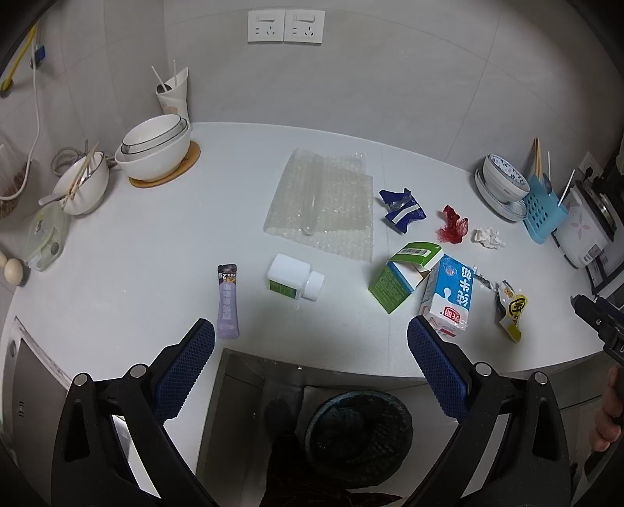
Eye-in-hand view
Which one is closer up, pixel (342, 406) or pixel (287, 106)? pixel (287, 106)
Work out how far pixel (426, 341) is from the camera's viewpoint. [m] 0.088 meters
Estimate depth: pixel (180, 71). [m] 0.395 meters
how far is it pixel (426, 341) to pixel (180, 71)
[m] 0.687 meters
